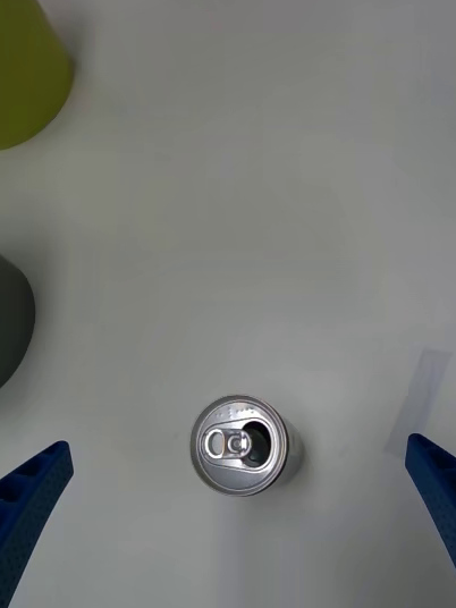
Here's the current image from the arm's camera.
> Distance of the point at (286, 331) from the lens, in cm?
34.7 centimetres
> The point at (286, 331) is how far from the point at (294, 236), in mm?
83 millimetres
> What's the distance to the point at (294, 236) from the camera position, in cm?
37.3 centimetres
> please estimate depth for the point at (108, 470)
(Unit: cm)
34.4 centimetres
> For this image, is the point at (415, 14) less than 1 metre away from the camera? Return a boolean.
true
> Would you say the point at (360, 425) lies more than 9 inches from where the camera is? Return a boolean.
true
